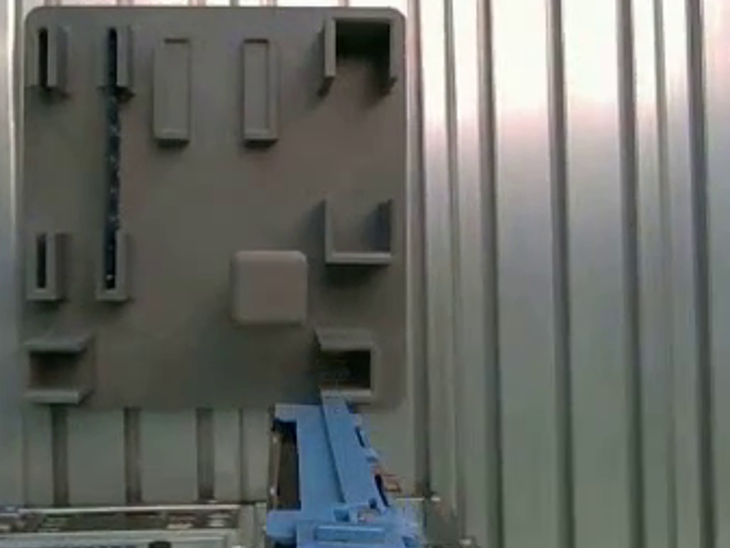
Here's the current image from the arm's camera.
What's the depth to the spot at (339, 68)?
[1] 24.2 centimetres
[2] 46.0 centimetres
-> [2] 46.0 centimetres
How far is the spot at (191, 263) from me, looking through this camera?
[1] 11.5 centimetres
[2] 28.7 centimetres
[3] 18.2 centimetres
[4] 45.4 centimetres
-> [4] 45.4 centimetres
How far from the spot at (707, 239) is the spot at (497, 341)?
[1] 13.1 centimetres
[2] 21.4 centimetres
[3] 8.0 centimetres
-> [1] 13.1 centimetres
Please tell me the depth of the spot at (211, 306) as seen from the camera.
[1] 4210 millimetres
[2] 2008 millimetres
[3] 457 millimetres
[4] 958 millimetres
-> [3] 457 millimetres
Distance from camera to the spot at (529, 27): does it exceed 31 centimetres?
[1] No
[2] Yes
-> [2] Yes
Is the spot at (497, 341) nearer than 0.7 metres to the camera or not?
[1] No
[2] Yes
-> [2] Yes
